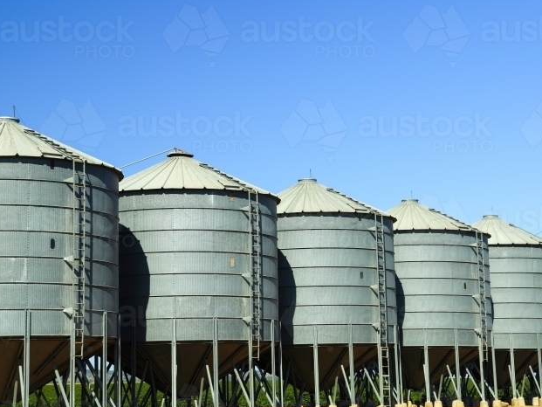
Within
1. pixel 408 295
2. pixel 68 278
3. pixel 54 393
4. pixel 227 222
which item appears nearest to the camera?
pixel 68 278

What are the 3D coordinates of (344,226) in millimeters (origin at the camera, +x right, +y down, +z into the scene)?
(3595, 1133, 52983)

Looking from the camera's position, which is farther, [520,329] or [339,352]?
[520,329]

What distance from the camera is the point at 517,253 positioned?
66068 millimetres

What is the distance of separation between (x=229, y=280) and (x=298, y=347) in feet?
28.5

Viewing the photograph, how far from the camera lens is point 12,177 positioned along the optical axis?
38.0 meters

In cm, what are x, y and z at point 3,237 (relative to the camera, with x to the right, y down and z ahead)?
(-929, 117, 3744)

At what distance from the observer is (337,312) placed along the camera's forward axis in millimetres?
51976

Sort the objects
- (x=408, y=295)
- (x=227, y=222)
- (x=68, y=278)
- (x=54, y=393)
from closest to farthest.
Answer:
(x=68, y=278) < (x=227, y=222) < (x=408, y=295) < (x=54, y=393)

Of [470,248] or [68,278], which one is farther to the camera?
[470,248]

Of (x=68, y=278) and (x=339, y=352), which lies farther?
(x=339, y=352)

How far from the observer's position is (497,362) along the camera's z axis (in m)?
65.9

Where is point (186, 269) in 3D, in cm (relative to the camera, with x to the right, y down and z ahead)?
(-349, 272, 4453)

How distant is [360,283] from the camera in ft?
173

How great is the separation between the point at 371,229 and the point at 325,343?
20.5ft

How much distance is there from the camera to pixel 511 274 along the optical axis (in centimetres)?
6572

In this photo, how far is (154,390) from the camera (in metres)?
47.2

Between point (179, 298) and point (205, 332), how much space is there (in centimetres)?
175

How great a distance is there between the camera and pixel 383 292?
53576 millimetres

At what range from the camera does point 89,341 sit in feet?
130

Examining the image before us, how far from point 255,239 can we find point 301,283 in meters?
6.70

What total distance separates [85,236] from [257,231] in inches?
378

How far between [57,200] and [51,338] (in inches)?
192
